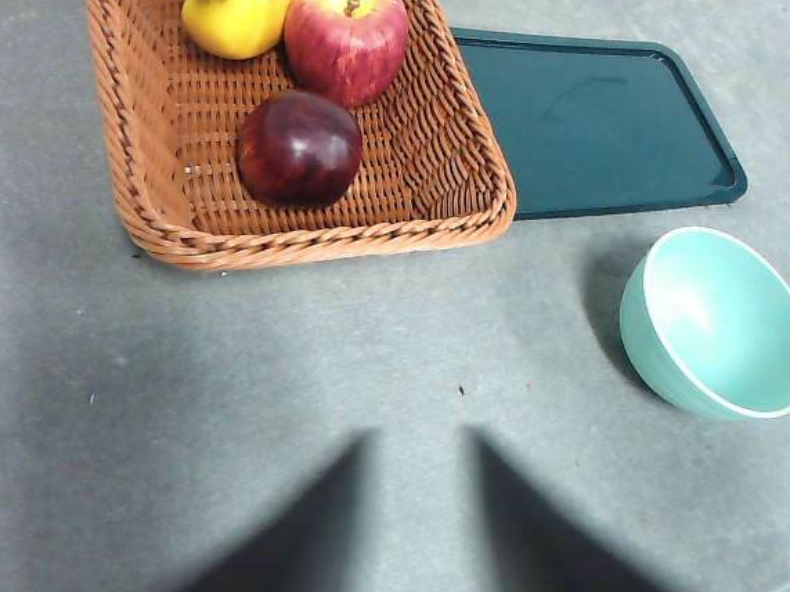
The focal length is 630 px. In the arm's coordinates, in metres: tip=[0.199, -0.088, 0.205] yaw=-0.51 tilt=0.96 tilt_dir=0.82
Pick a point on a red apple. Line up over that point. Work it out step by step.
Red apple: pixel (347, 25)
Going straight down, the gripper lands at: (289, 580)
Error right in the picture ~ -0.010 m (measured parallel to the ground, though from here the point appears right of the landing spot)
Error up in the picture ~ 0.259 m
Picture right, in the arm's axes = (cos(yaw), sin(yaw)) = (cos(-0.51), sin(-0.51)) = (0.873, -0.488)
Picture up, in the arm's axes = (-sin(yaw), cos(yaw)) = (0.488, 0.873)
Move = error right * picture right + error up * picture up = -0.010 * (0.873, -0.488) + 0.259 * (0.488, 0.873) = (0.118, 0.231) m
New position = tip + move = (0.199, -0.088) + (0.118, 0.231) = (0.317, 0.143) m
Distance to move = sqrt(0.118**2 + 0.231**2) = 0.259 m
Lined up before the move (within 0.02 m)? 0.259 >= 0.02, so no
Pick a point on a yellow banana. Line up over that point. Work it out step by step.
Yellow banana: pixel (234, 14)
Going straight down, the gripper lands at: (289, 580)
Error right in the picture ~ -0.066 m
Error up in the picture ~ 0.253 m
Picture right, in the arm's axes = (cos(yaw), sin(yaw)) = (cos(-0.51), sin(-0.51)) = (0.873, -0.488)
Picture up, in the arm's axes = (-sin(yaw), cos(yaw)) = (0.488, 0.873)
Move = error right * picture right + error up * picture up = -0.066 * (0.873, -0.488) + 0.253 * (0.488, 0.873) = (0.066, 0.253) m
New position = tip + move = (0.199, -0.088) + (0.066, 0.253) = (0.265, 0.165) m
Distance to move = sqrt(0.066**2 + 0.253**2) = 0.261 m
Lined up before the move (within 0.02 m)? 0.261 >= 0.02, so no
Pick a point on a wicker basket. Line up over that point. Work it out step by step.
Wicker basket: pixel (433, 187)
Going straight down, the gripper lands at: (289, 580)
Error right in the picture ~ 0.057 m
Error up in the picture ~ 0.211 m
Picture right, in the arm's axes = (cos(yaw), sin(yaw)) = (cos(-0.51), sin(-0.51)) = (0.873, -0.488)
Picture up, in the arm's axes = (-sin(yaw), cos(yaw)) = (0.488, 0.873)
Move = error right * picture right + error up * picture up = 0.057 * (0.873, -0.488) + 0.211 * (0.488, 0.873) = (0.153, 0.156) m
New position = tip + move = (0.199, -0.088) + (0.153, 0.156) = (0.352, 0.068) m
Distance to move = sqrt(0.153**2 + 0.156**2) = 0.219 m
Lined up before the move (within 0.02 m)? 0.219 >= 0.02, so no
